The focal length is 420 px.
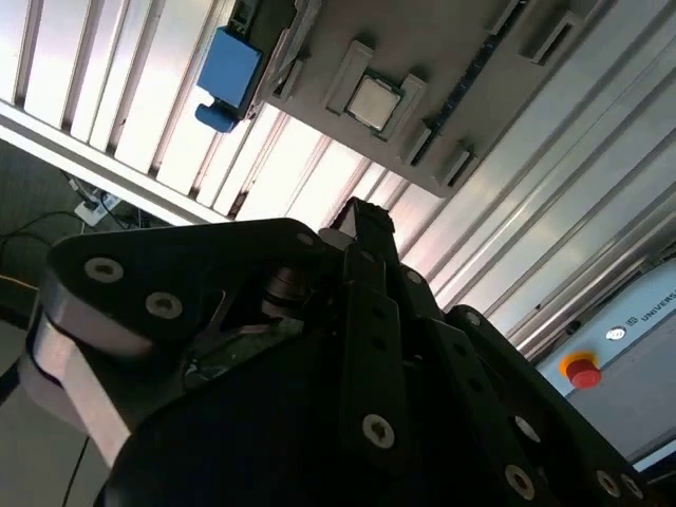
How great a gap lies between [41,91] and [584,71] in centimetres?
43.9

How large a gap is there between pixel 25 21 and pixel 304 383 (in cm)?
39.5

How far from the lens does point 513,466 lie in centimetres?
6.8

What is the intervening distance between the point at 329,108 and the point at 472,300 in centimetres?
24.5

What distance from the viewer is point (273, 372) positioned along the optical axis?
0.246 feet

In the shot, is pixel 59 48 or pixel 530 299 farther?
pixel 530 299

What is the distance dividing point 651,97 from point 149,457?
16.19 inches

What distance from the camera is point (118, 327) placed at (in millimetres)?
66

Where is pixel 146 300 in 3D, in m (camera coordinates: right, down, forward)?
(-0.033, 0.008, 0.072)

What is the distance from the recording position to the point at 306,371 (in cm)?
7.9

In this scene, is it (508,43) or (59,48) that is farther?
(59,48)

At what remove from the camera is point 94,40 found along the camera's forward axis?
12.91 inches

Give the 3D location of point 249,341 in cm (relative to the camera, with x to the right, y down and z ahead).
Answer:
(-2.0, 2.1, 9.8)

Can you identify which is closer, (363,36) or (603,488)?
(603,488)

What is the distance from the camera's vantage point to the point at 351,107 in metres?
0.33

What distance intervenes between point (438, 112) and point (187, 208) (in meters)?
0.24

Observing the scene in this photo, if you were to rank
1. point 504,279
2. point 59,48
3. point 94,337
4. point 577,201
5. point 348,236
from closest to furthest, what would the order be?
point 94,337 → point 348,236 → point 59,48 → point 577,201 → point 504,279

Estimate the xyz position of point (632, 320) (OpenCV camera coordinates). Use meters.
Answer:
(0.279, 0.065, 0.390)

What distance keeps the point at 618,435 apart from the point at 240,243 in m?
0.57

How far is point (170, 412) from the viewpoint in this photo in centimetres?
6.0

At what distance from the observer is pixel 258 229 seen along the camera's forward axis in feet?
0.35

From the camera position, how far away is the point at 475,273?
16.49 inches

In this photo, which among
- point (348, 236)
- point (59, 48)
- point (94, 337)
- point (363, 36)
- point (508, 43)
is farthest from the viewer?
point (59, 48)
